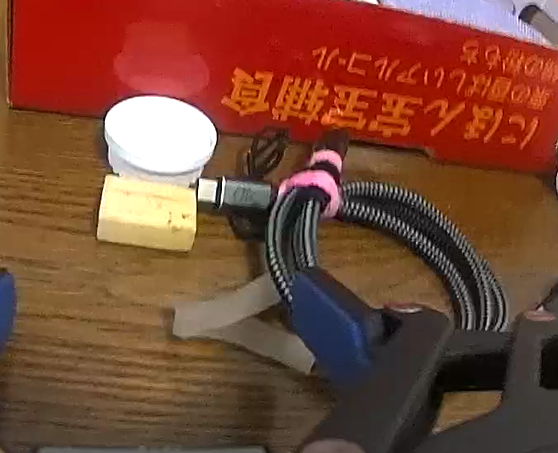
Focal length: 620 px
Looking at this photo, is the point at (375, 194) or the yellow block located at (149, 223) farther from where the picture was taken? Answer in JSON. {"value": "point at (375, 194)"}
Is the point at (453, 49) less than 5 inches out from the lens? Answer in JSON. {"value": false}
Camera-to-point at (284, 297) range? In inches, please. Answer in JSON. {"value_in": 7.3}
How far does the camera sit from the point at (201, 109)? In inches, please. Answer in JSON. {"value_in": 9.5}
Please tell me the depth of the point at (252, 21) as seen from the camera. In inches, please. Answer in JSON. {"value_in": 8.5}
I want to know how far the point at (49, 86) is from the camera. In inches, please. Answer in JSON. {"value_in": 8.8}
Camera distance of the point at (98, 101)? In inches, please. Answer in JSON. {"value_in": 9.2}
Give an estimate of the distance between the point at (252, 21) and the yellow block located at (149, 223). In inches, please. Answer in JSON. {"value_in": 3.3}
